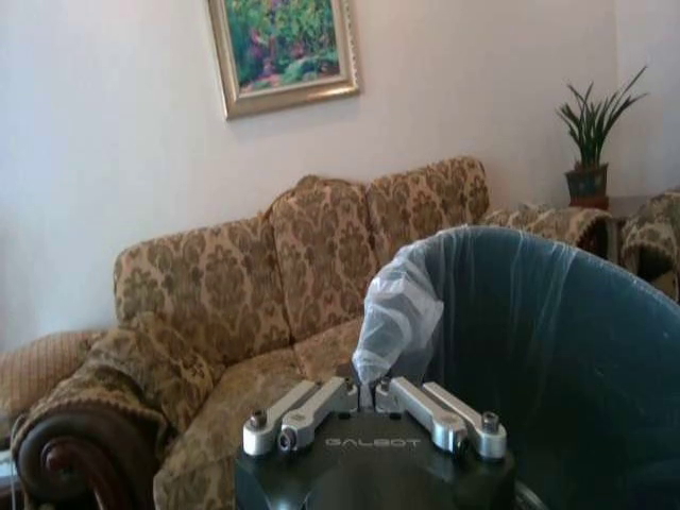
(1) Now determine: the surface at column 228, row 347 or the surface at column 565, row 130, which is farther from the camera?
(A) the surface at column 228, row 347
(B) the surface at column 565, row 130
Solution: (B) the surface at column 565, row 130
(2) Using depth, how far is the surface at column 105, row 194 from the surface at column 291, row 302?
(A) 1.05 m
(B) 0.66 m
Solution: (A) 1.05 m
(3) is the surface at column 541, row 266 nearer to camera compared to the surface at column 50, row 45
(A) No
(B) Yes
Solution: (B) Yes
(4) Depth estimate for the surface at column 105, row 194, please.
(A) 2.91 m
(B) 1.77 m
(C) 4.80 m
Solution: (B) 1.77 m
